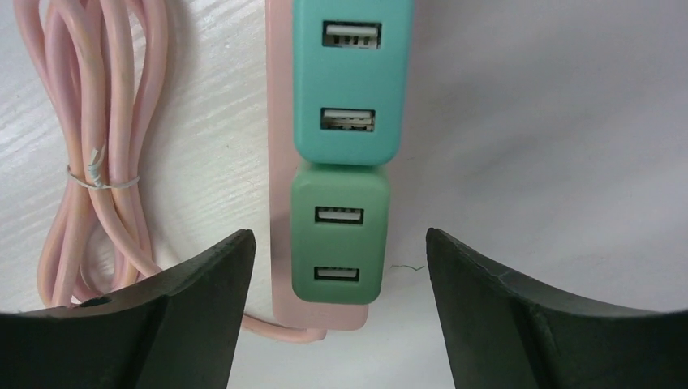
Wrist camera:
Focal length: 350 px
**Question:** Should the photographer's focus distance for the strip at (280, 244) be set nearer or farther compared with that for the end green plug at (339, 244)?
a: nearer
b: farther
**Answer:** b

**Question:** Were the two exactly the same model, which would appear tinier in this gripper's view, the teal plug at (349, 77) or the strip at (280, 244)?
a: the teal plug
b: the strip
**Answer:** b

